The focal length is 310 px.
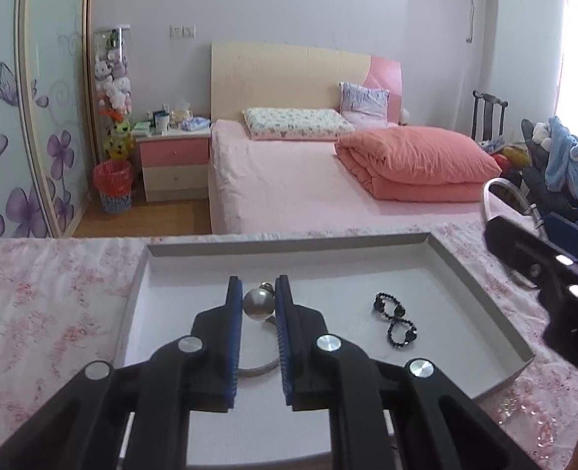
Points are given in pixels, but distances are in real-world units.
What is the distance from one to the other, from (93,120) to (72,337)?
2071 mm

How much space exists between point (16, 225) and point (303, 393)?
4.683 feet

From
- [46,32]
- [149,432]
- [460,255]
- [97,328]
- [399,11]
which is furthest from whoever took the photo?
[399,11]

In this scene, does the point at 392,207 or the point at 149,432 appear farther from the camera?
the point at 392,207

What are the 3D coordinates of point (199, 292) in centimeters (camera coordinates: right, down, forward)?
(-8.4, 5.5, 27.7)

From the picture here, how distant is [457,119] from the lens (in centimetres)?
258.5

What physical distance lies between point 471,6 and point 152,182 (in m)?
3.310

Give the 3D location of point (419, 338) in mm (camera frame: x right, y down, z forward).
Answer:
(122, 97, 253)

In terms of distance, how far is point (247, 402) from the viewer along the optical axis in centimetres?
19.1

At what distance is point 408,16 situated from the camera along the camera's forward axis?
1908 millimetres

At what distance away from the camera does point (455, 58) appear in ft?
7.281

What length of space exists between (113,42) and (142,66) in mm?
304

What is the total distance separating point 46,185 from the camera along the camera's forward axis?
113.2 cm

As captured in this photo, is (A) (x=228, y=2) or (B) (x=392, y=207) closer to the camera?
(B) (x=392, y=207)

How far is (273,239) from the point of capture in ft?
1.010

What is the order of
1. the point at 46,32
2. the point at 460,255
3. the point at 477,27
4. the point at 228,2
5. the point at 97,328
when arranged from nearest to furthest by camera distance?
the point at 97,328 < the point at 460,255 < the point at 46,32 < the point at 228,2 < the point at 477,27

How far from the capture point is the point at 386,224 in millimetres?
1058

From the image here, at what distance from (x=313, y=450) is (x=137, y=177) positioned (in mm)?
2055

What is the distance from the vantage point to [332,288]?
302mm

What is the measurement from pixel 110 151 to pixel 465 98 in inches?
126.51

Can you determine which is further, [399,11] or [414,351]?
[399,11]

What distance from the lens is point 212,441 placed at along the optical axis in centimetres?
16.2

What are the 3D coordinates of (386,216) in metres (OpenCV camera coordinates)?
(0.368, -0.065, 1.108)
